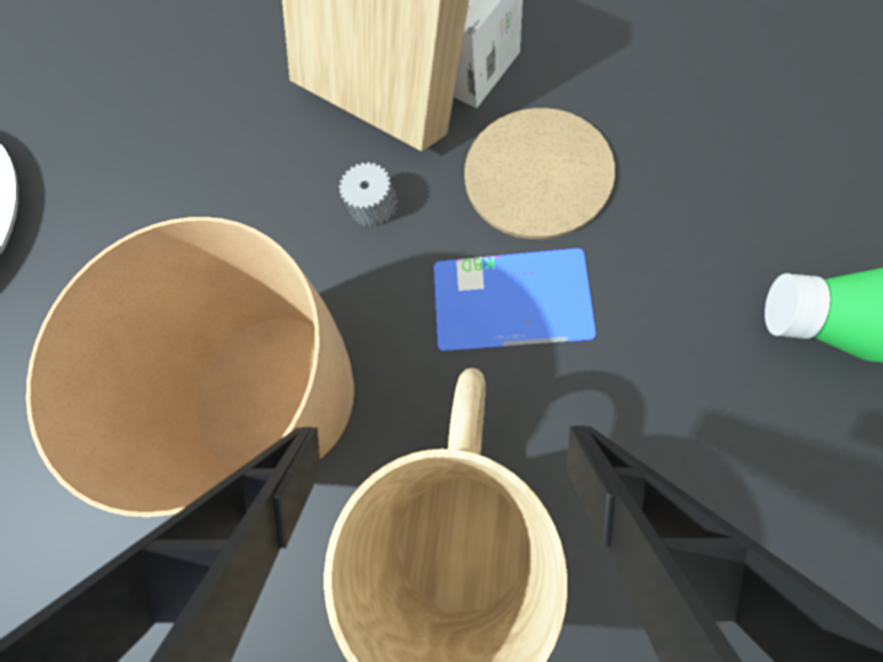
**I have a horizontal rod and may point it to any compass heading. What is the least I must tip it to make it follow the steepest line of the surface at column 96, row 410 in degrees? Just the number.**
84

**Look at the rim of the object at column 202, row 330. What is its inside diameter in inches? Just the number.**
4

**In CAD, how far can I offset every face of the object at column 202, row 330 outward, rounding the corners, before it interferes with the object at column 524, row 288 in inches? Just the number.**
2

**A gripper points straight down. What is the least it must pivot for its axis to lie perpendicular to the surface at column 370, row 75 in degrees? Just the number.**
65

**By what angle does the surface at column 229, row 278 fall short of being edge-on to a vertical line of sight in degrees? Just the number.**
8

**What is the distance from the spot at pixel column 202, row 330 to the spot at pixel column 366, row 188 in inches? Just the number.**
5

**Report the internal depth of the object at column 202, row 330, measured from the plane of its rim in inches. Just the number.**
4

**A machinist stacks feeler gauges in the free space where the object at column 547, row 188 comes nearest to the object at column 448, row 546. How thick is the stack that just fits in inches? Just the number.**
4

